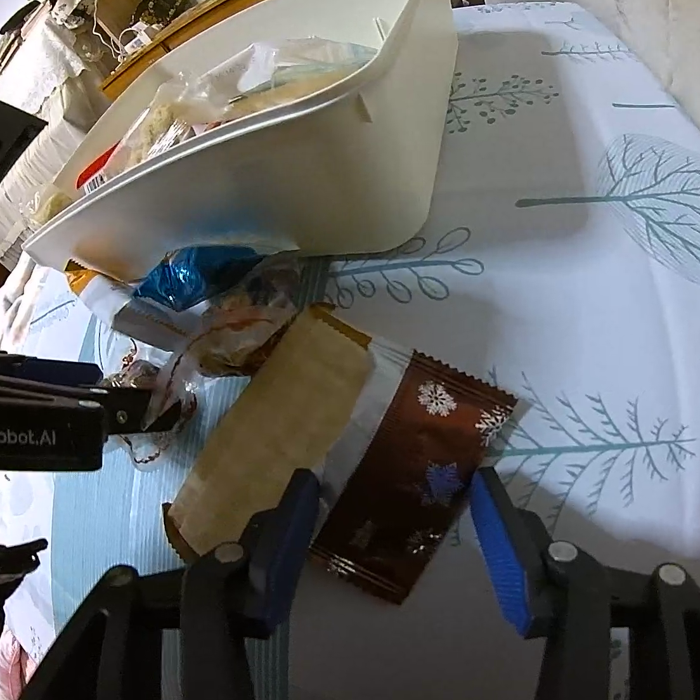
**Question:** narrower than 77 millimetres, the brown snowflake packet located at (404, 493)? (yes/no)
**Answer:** Yes

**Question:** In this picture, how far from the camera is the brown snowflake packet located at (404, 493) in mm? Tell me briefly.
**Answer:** Somewhere near 128 millimetres.

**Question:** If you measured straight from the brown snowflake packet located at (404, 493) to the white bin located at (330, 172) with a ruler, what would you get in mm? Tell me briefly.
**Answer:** About 113 millimetres, straight-line.

